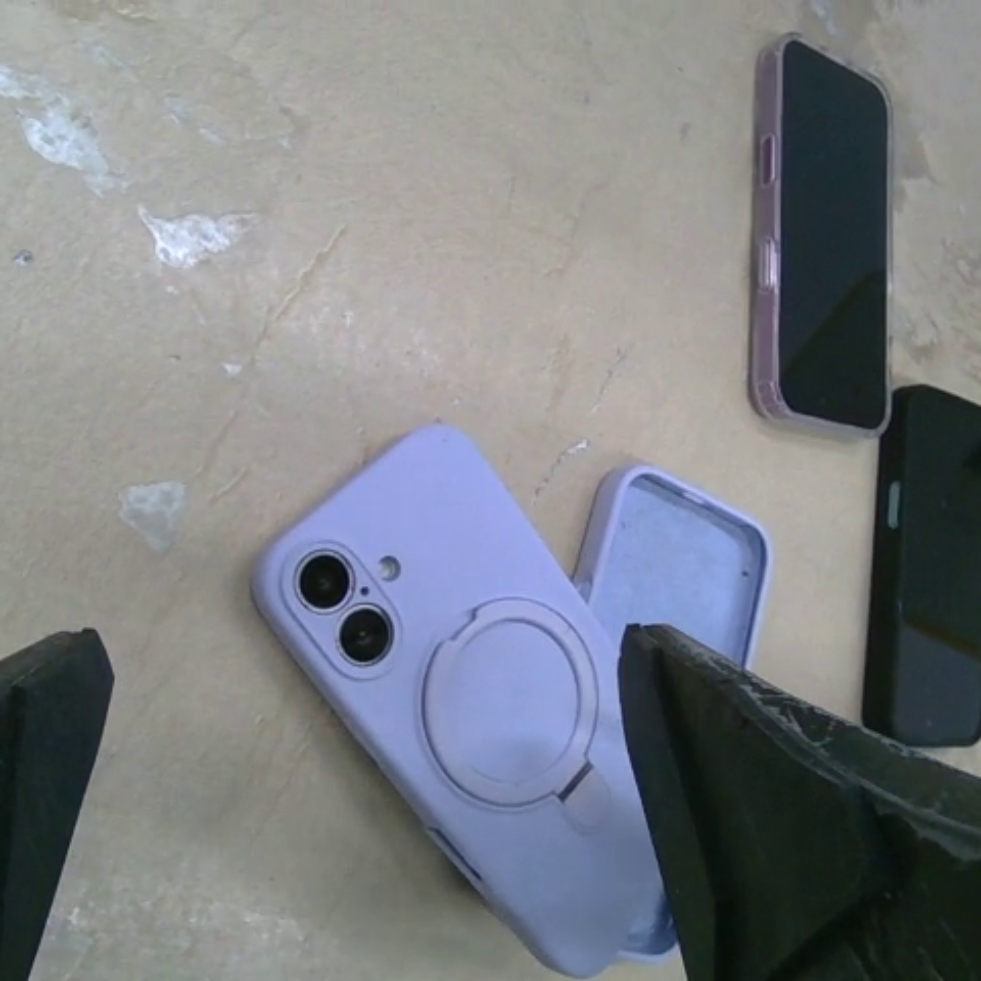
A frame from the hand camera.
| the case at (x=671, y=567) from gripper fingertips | 18 centimeters. |
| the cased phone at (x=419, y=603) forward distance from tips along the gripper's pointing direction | 6 centimeters. |
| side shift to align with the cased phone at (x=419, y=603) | Right: 1 centimeter. |
